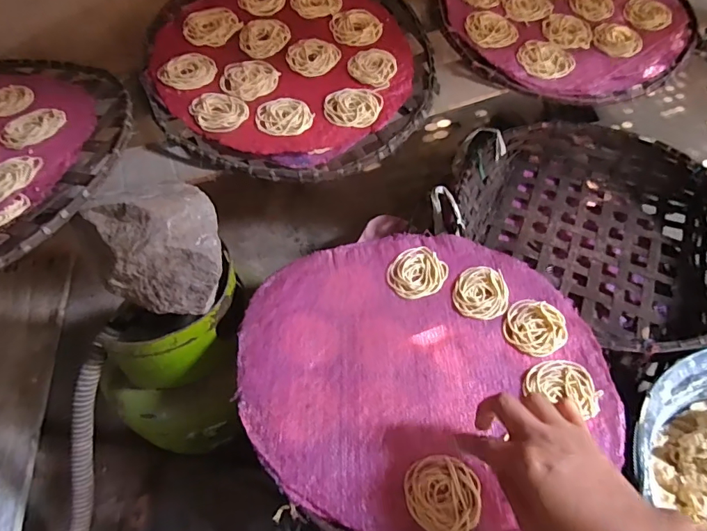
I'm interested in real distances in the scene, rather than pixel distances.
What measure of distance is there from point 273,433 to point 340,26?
55.3 centimetres

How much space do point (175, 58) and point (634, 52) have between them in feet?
2.106

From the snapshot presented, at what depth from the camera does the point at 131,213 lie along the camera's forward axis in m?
0.451

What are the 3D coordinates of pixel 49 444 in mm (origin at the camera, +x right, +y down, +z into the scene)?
(-463, 273, 727)

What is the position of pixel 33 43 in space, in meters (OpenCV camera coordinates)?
(-0.575, -0.398, 0.843)

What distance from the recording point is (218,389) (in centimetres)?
60.2

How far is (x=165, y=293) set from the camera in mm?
486

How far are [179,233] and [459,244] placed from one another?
0.320 meters

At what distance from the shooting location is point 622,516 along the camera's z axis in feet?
1.032

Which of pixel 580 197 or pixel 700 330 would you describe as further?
pixel 580 197

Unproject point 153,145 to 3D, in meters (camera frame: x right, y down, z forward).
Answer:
(-0.257, -0.154, 0.605)

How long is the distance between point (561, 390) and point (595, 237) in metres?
0.453

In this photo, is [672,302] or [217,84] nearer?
[217,84]

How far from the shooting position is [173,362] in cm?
52.7

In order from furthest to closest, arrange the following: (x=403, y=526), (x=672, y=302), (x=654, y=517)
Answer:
1. (x=672, y=302)
2. (x=403, y=526)
3. (x=654, y=517)

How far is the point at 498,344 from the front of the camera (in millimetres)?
499

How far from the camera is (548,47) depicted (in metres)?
0.669

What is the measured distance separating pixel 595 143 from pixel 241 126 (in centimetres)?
67.1

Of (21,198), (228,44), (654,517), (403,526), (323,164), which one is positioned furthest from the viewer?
(228,44)

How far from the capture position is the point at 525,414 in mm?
371

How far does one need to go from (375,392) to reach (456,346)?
0.100 meters

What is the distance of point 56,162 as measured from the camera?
0.503 metres

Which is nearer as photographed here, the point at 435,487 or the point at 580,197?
the point at 435,487
